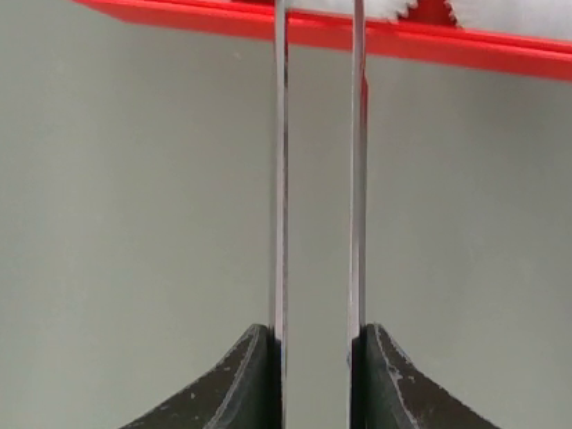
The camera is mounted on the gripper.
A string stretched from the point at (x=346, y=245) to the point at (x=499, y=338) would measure 3.5 in.
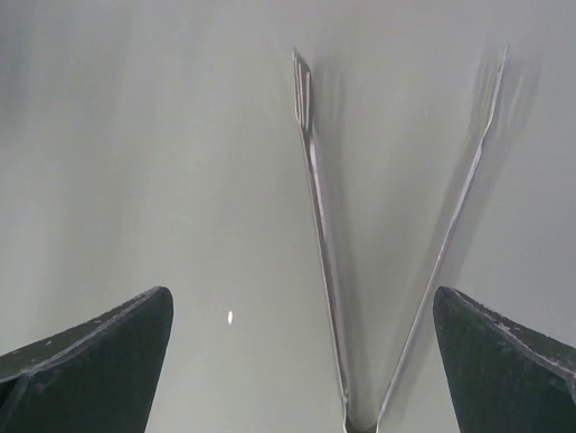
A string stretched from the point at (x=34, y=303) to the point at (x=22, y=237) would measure 2.4 in.
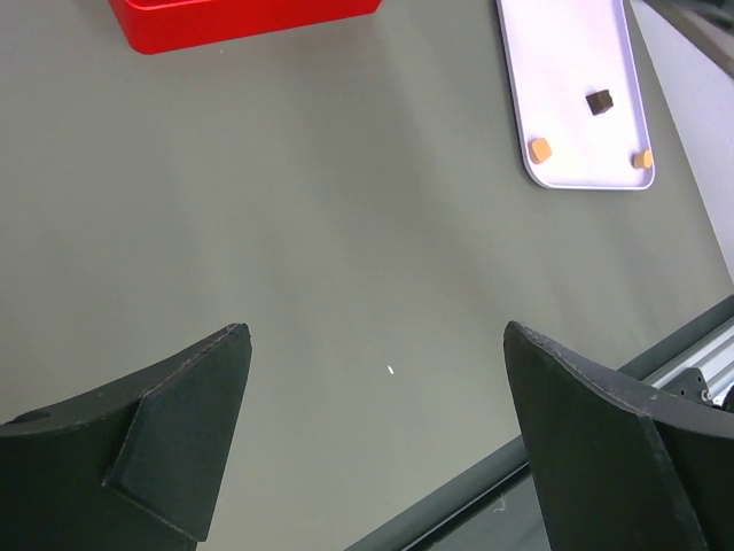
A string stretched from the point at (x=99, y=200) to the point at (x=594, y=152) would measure 21.4 in.
